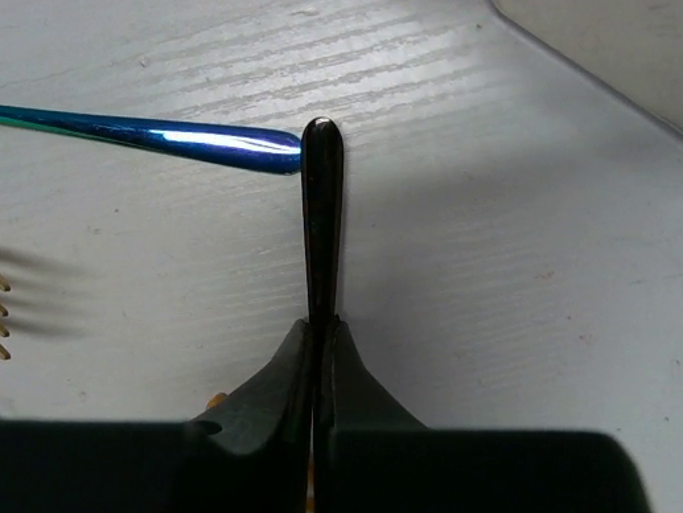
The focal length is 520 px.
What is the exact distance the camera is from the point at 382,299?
0.147 metres

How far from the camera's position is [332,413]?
0.270 feet

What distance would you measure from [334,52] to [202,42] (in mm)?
35

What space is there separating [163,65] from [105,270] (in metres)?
0.060

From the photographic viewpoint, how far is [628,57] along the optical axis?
0.430 feet

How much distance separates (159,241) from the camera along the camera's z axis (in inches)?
5.82

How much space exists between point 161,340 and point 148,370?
11 mm

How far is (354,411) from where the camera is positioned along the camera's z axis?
0.083 metres

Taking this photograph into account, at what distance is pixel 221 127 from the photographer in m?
0.141

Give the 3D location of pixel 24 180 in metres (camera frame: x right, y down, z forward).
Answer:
(-0.090, -0.021, 0.147)

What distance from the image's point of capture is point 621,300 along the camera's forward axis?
0.471 feet

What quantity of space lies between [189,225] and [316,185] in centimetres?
3.8

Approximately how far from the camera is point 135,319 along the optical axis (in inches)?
5.99

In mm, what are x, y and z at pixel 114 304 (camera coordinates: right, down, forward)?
(-67, 14, 152)

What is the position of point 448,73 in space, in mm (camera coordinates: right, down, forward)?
(28, -47, 136)

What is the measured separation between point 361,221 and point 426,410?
60 mm

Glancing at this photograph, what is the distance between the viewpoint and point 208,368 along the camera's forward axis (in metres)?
0.153

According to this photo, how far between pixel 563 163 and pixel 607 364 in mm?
59
